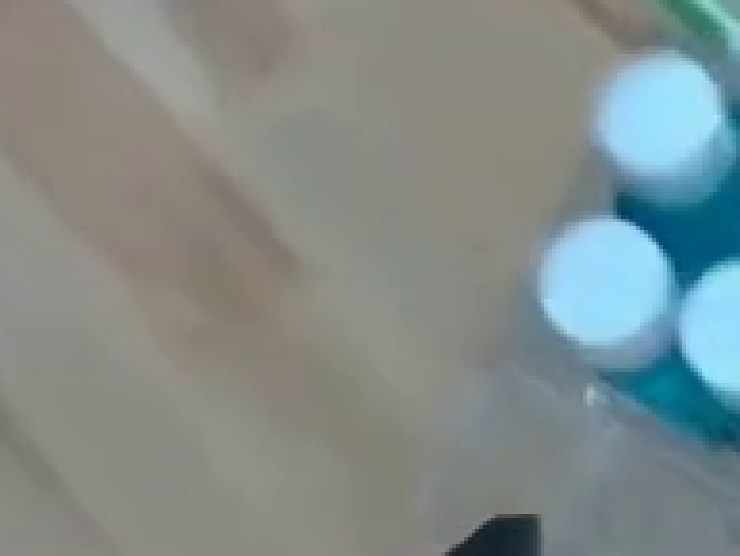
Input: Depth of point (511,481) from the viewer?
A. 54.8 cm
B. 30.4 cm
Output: B
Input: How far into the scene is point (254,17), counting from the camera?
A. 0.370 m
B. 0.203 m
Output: A
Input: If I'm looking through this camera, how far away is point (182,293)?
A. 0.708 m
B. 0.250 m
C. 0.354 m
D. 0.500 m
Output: C
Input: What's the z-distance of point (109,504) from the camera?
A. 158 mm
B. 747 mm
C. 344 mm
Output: C
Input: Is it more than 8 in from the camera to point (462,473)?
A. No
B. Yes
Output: B
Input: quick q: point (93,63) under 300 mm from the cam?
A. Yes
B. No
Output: B
